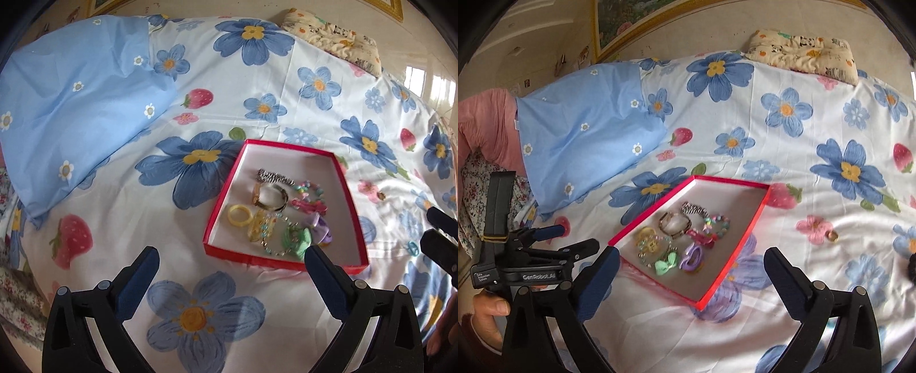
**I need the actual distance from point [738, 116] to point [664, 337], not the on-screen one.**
Roughly 650 millimeters.

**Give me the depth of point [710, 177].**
Roughly 449 millimeters.

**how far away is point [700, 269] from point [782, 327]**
Roughly 150 millimeters.

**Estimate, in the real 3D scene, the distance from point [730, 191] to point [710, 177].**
Roughly 66 millimeters.

